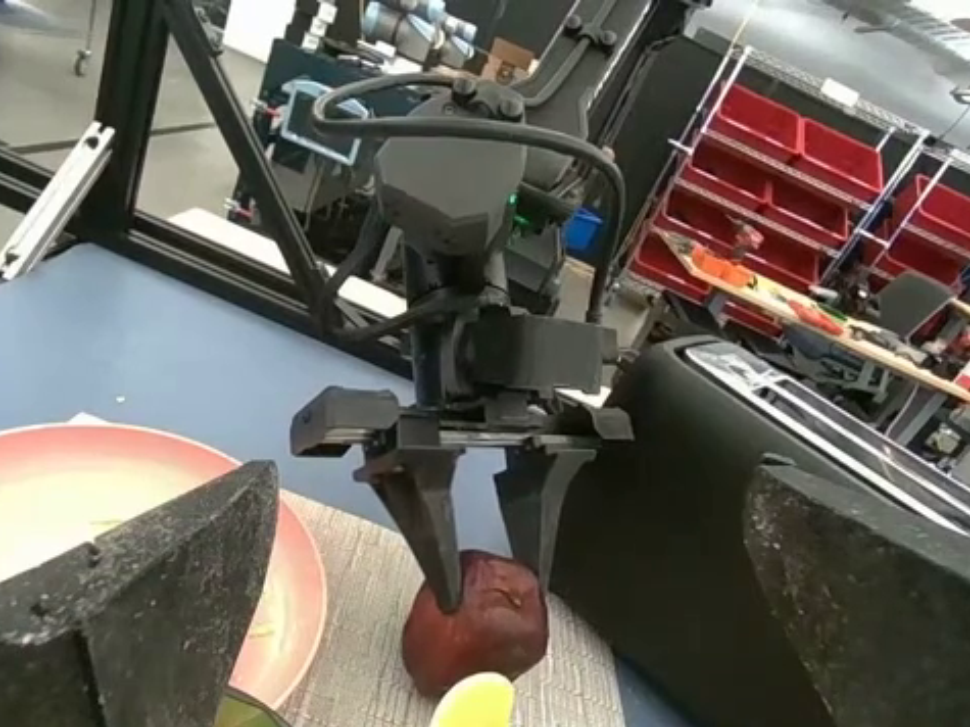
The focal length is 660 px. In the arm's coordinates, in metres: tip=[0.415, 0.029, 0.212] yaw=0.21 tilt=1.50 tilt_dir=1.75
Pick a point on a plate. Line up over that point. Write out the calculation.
Plate: at (23, 491)
Where the gripper would land: below the picture
Error right in the picture ≈ -0.150 m
Error up in the picture ≈ 0.167 m
Picture right, in the arm's axes = (cos(yaw), sin(yaw)) = (cos(0.21), sin(0.21)) = (0.978, 0.208)
Picture up, in the arm's axes = (-sin(yaw), cos(yaw)) = (-0.208, 0.978)
Move = error right · picture right + error up · picture up = -0.150 · (0.978, 0.208) + 0.167 · (-0.208, 0.978) = (-0.181, 0.132) m
Goal = tip + move = (0.415, 0.029) + (-0.181, 0.132) = (0.234, 0.161) m
Length of the move = √((-0.181)² + 0.132²) = 0.224 m
Already lined up (within 0.02 m)? 0.224 ≥ 0.02, so no
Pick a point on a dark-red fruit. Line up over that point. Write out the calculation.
Dark-red fruit: at (482, 640)
Where the gripper would land: below the picture
Error right in the picture ≈ 0.069 m
Error up in the picture ≈ 0.124 m
Picture right, in the arm's axes = (cos(yaw), sin(yaw)) = (cos(0.21), sin(0.21)) = (0.978, 0.208)
Picture up, in the arm's axes = (-sin(yaw), cos(yaw)) = (-0.208, 0.978)
Move = error right · picture right + error up · picture up = 0.069 · (0.978, 0.208) + 0.124 · (-0.208, 0.978) = (0.042, 0.136) m
Goal = tip + move = (0.415, 0.029) + (0.042, 0.136) = (0.457, 0.165) m
Length of the move = √(0.042² + 0.136²) = 0.142 m
Already lined up (within 0.02 m)? 0.142 ≥ 0.02, so no
